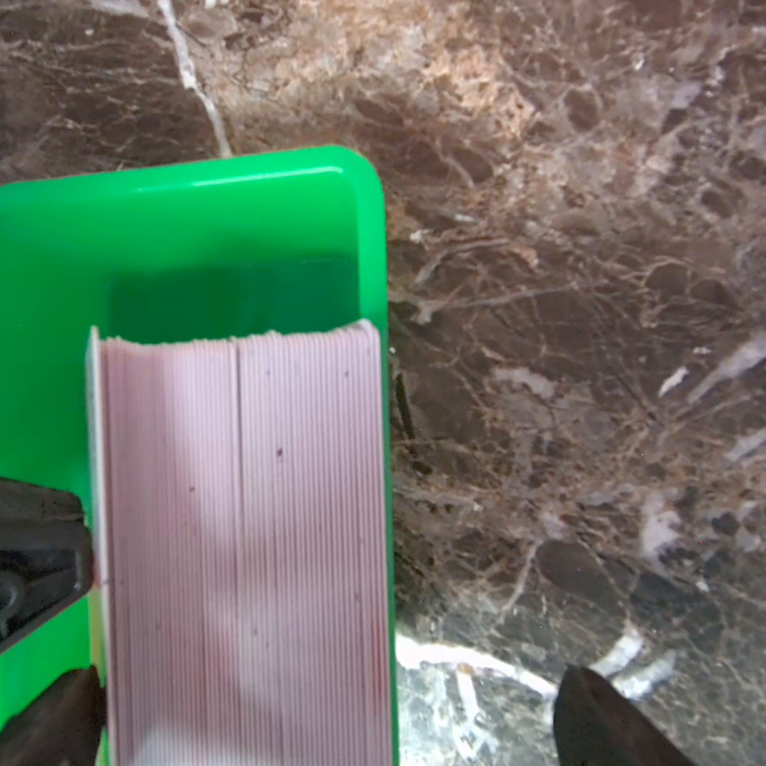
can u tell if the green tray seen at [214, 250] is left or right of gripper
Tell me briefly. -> Left.
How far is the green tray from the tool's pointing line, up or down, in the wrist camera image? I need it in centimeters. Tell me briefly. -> Roughly 5.7 cm up.
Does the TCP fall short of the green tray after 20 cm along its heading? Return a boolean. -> false
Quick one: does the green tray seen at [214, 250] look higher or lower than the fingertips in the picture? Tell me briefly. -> In the picture, the green tray seen at [214, 250] appears higher than the fingertips.
